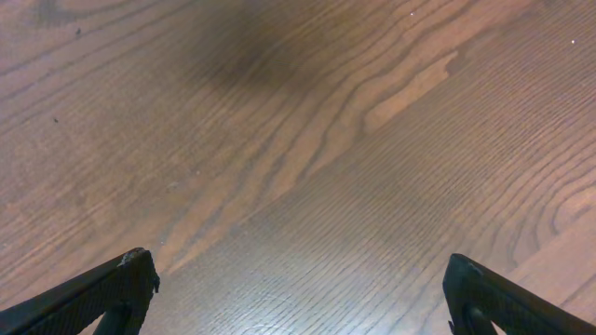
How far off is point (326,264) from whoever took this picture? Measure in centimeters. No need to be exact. 27
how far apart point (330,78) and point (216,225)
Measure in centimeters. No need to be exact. 17
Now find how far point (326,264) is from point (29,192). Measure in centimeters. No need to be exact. 28
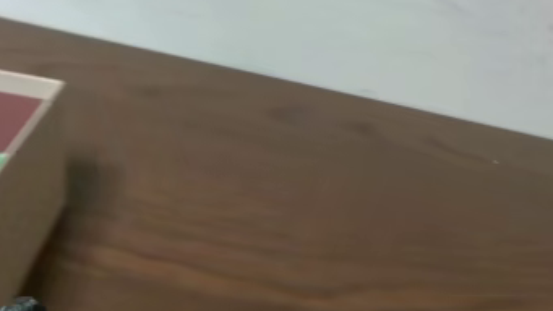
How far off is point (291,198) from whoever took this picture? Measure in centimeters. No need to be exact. 42
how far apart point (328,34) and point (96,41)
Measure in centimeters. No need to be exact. 26
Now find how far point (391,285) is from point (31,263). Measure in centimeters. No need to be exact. 23
